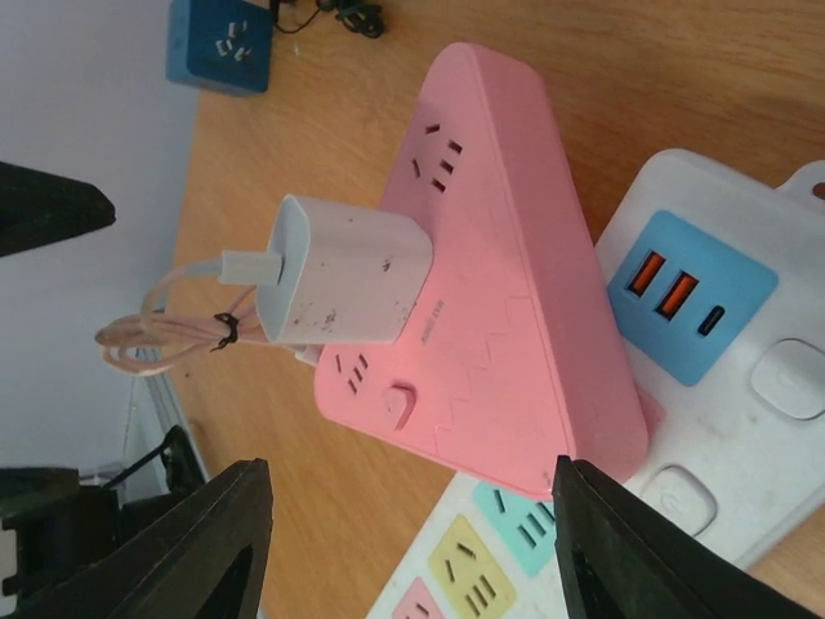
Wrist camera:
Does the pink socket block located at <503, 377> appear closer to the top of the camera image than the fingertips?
yes
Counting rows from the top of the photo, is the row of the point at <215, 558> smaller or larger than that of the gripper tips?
larger
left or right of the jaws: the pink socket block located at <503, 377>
right
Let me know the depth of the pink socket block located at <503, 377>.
13.2 centimetres
